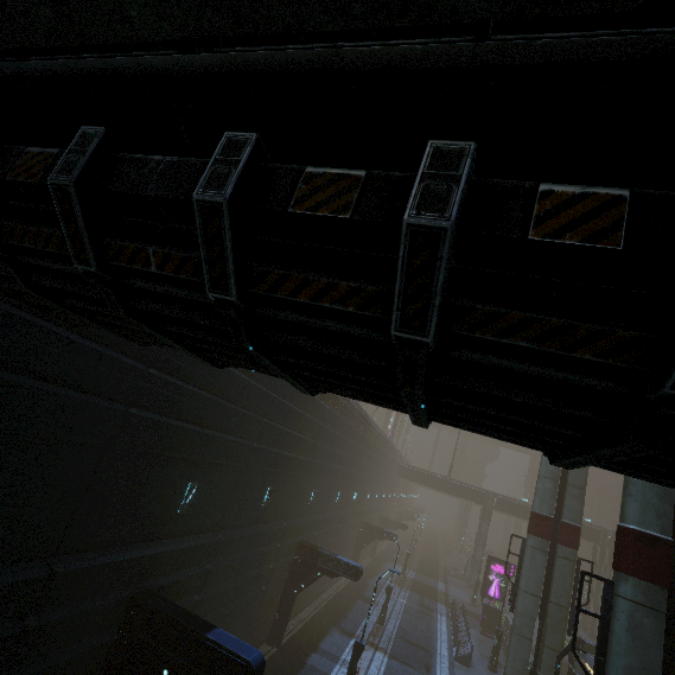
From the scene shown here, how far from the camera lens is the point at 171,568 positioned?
10.3m

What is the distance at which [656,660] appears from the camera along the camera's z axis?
322 inches

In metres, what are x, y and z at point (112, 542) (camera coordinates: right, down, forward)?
(-5.11, 4.69, 8.48)

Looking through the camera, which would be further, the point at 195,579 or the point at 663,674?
the point at 195,579

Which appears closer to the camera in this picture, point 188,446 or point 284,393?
point 188,446

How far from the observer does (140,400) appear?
27.0 feet

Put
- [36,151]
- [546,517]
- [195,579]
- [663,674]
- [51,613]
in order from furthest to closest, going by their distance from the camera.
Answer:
[546,517], [195,579], [663,674], [51,613], [36,151]

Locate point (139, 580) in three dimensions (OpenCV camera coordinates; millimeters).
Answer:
(-4915, 6071, 9226)

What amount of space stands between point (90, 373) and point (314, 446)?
44.4ft

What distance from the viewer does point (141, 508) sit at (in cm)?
912

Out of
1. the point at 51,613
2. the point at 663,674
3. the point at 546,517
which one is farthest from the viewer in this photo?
the point at 546,517

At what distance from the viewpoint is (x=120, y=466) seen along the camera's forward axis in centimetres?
828

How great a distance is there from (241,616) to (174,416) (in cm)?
1110

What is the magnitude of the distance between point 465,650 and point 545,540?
1286cm

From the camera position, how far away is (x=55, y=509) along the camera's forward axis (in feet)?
23.2

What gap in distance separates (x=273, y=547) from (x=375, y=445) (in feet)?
60.3

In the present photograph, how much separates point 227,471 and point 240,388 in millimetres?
2977

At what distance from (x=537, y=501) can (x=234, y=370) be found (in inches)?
662

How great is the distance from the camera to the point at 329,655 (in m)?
19.3

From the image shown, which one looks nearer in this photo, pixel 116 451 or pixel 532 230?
pixel 532 230

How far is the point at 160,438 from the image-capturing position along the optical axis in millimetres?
8952

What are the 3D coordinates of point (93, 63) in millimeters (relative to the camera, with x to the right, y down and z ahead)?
(-1902, -2120, 3060)

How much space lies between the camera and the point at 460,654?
24.1m
